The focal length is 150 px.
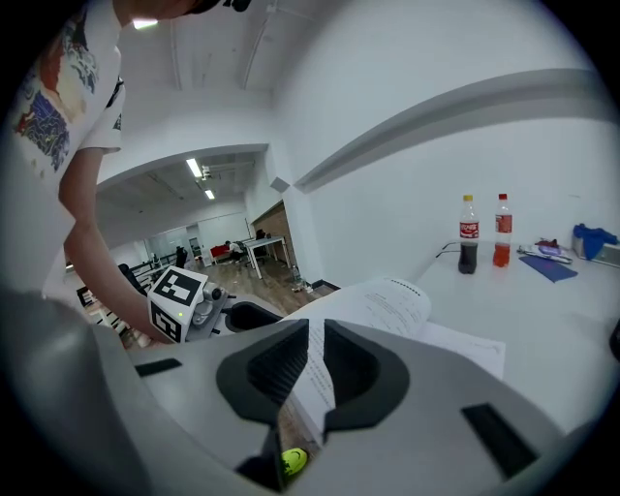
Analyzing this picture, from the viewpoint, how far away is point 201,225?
4.76 metres

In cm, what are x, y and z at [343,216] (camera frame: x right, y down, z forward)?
(31.8, -31.4, 142.8)

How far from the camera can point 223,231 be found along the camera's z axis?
511.7cm

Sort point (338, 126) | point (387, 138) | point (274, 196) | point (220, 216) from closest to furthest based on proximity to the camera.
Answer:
point (387, 138), point (338, 126), point (274, 196), point (220, 216)

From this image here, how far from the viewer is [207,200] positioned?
480.6 centimetres

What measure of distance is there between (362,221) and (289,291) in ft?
5.10

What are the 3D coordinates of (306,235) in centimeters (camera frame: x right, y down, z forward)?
(-6.8, -16.4, 198.7)

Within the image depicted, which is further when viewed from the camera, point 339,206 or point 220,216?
point 220,216

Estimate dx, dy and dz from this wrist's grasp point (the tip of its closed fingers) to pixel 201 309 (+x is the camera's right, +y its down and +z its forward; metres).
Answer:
(-0.144, 0.032, 0.058)

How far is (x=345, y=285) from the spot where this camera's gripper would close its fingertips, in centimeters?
169.7

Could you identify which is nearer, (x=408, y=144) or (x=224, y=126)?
(x=408, y=144)

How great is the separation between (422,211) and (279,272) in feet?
9.34

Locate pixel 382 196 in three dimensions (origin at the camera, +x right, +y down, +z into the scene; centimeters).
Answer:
(52.6, -38.6, 99.7)

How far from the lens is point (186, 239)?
4787 millimetres

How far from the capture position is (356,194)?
3.929 feet

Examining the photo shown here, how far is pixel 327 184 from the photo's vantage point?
4.890 ft

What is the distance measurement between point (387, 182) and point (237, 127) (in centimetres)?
197.5

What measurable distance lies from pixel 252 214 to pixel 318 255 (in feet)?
12.61

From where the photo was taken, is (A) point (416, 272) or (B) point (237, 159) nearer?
(A) point (416, 272)

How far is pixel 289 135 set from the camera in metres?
1.56

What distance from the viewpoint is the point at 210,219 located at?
16.013ft

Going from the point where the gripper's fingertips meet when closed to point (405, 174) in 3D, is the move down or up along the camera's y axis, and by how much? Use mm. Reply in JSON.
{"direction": "up", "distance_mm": 524}

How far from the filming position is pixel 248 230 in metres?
5.53

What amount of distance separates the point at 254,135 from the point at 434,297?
2366mm

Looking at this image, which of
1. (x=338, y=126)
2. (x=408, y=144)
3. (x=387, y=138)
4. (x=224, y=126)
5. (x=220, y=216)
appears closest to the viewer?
(x=408, y=144)

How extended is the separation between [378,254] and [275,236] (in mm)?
2873

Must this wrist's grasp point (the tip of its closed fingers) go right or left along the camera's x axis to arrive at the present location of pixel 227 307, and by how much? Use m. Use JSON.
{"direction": "left", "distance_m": 0.126}
